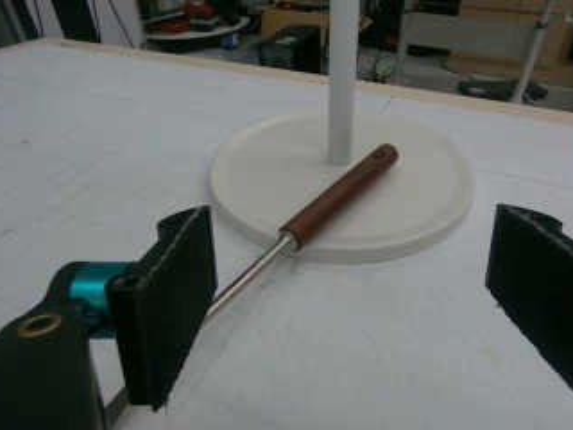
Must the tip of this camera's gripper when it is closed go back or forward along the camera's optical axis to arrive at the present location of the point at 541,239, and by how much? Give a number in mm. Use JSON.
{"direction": "back", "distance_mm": 33}

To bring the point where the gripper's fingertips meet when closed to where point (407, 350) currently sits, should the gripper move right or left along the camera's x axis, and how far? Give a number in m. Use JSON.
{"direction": "right", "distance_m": 0.043}

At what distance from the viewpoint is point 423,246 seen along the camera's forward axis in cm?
23.8

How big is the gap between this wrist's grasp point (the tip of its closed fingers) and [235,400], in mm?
103

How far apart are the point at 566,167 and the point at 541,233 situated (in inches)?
11.76

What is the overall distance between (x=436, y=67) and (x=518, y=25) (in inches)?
33.22

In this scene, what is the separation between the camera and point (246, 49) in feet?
9.487

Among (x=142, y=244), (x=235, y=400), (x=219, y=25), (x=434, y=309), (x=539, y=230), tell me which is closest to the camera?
(x=539, y=230)

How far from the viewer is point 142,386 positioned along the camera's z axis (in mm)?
71

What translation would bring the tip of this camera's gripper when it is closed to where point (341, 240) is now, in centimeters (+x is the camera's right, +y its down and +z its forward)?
(1.7, 0.7, 12.1)

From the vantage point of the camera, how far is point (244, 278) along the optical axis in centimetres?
20.3

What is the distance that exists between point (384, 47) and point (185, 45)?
1.455 m

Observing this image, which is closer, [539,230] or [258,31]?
[539,230]

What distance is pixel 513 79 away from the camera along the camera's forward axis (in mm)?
2032

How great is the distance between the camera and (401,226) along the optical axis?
0.788 ft

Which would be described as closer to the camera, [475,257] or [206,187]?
[475,257]

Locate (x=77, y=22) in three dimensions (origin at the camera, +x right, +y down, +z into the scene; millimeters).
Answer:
(-700, -649, 1349)

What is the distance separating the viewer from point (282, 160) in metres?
0.310

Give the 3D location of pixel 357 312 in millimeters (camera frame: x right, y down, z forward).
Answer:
(38, 52, 205)

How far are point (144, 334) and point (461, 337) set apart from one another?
17.0 cm

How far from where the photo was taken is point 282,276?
22.8cm

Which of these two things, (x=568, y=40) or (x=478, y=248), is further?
(x=568, y=40)

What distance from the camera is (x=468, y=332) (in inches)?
7.56

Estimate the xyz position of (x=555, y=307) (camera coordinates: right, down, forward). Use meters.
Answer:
(0.054, 0.019, 0.074)

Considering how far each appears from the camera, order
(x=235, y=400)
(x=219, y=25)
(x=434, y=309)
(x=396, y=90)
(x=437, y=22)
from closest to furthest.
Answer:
(x=235, y=400) < (x=434, y=309) < (x=396, y=90) < (x=437, y=22) < (x=219, y=25)

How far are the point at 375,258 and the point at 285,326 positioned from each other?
7.0 cm

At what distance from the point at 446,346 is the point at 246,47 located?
305.7 centimetres
